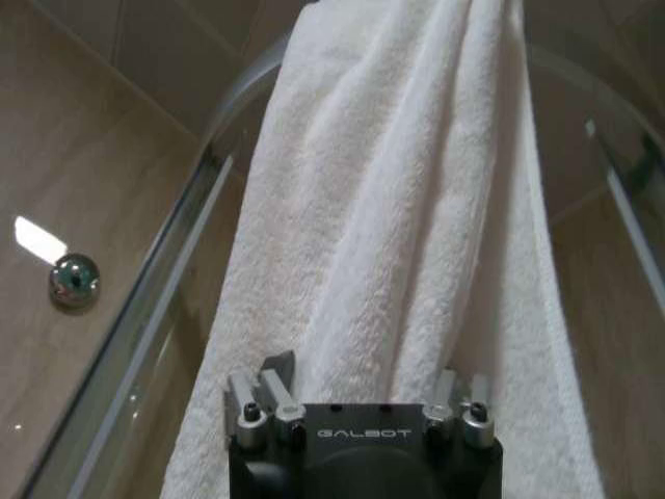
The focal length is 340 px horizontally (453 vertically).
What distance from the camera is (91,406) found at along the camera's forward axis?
0.350 meters

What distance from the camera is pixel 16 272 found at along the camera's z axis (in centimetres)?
70.3

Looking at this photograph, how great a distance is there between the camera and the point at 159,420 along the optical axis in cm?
77.4

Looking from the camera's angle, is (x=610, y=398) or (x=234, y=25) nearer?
(x=610, y=398)

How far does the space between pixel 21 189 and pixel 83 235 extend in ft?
0.453

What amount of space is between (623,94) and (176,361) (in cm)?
92.9

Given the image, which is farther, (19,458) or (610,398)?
(610,398)

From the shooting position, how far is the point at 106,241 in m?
0.826

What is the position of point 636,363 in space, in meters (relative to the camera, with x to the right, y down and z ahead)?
(0.623, 0.170, 0.695)

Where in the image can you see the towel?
[395, 207]

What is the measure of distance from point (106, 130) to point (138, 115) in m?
0.100

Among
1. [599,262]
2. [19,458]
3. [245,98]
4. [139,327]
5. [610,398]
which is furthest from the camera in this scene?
[599,262]

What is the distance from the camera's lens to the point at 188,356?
856mm

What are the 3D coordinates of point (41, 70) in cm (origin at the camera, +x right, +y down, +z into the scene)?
(-76.2, -35.6, 86.9)

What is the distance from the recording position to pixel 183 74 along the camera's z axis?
3.117ft

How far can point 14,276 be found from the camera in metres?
0.699

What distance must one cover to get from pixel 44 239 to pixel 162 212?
0.263 metres

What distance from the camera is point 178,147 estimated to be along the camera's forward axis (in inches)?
40.85
